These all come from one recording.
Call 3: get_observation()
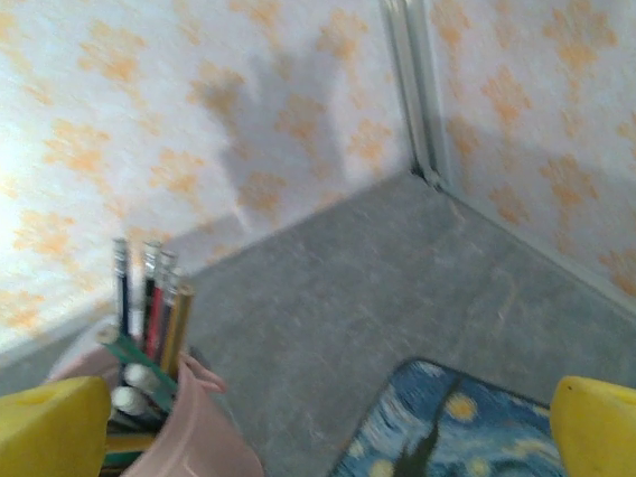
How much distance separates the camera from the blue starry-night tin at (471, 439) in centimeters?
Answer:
19.0 centimetres
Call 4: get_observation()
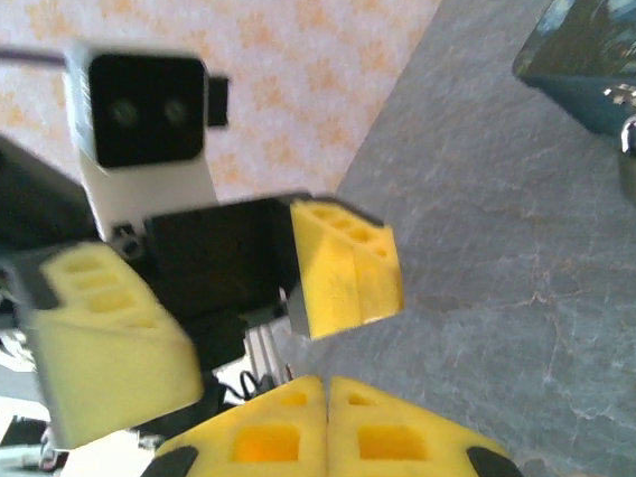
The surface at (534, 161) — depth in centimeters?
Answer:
32.8 centimetres
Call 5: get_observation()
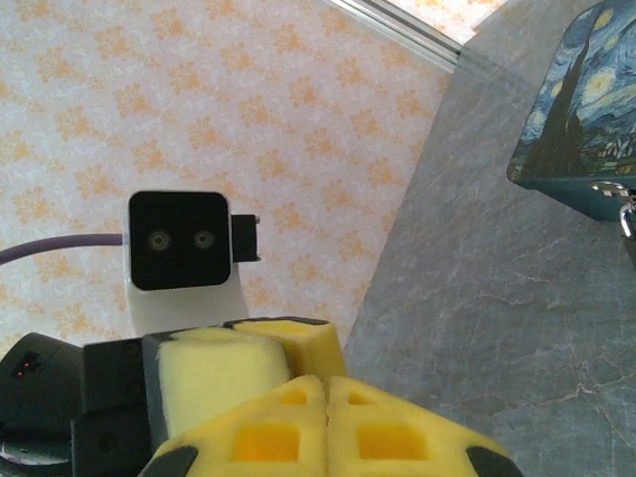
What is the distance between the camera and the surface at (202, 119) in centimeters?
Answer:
72.8 centimetres
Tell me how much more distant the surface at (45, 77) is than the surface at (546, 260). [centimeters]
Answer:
34.0 centimetres
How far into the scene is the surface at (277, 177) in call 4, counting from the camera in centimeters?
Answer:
73.8 centimetres
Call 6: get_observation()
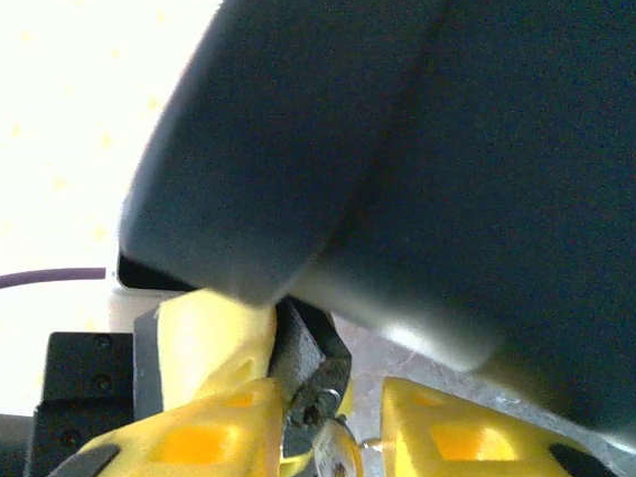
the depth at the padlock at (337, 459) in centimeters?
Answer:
9.0 centimetres
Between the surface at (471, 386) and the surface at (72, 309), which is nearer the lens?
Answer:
the surface at (471, 386)
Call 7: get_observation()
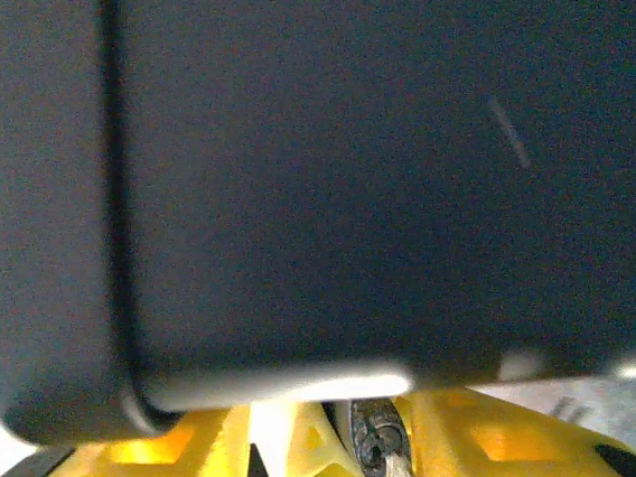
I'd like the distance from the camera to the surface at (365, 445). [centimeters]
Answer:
10.7 centimetres
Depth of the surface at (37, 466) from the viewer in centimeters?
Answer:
6.1 centimetres
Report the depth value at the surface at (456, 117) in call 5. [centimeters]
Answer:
63.9 centimetres
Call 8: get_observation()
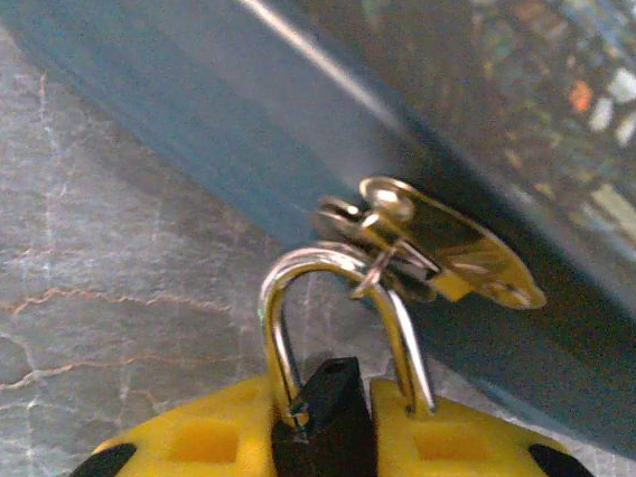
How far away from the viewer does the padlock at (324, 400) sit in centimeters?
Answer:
7.3 centimetres
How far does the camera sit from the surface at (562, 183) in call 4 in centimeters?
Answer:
29.6 centimetres
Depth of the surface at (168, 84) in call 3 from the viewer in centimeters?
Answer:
41.9 centimetres
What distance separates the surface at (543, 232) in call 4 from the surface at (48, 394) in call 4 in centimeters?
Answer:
29.1 centimetres
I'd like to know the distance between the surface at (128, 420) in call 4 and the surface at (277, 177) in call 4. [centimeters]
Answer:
65.6 centimetres
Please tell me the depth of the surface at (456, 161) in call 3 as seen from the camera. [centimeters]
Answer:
51.9 centimetres
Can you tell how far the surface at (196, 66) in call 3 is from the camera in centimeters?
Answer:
42.0 centimetres
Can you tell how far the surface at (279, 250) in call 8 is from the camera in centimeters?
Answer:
10.4 centimetres
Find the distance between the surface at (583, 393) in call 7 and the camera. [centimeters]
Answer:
13.9 centimetres
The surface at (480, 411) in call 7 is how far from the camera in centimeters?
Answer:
7.4 centimetres
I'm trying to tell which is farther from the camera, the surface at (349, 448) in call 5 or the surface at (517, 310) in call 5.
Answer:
the surface at (517, 310) in call 5
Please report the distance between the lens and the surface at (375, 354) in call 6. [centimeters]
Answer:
27.9 centimetres
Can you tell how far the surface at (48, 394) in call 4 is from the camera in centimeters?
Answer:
10.2 centimetres
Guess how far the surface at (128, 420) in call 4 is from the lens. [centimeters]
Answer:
9.8 centimetres
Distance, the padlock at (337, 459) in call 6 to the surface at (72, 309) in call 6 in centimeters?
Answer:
67.6 centimetres
